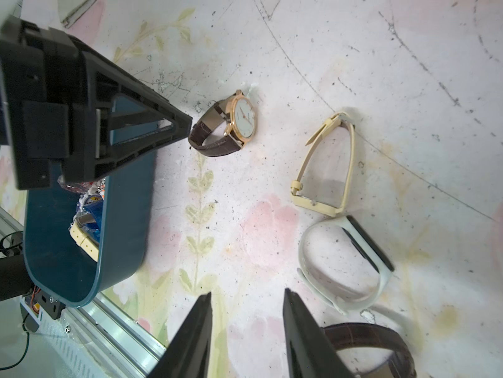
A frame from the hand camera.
How should I move, left or right, to get my gripper in line with the brown-strapped watch @ (232, 111)? Format: JSON
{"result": "left"}
In the approach direction, what's the distance between the fingertips and the brown-strapped watch @ (232, 111)? Measure in inches. Format: JSON
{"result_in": 5.2}
up/down in my cam frame to face the brown-strapped watch @ (232, 111)
Format: JSON
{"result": "up"}
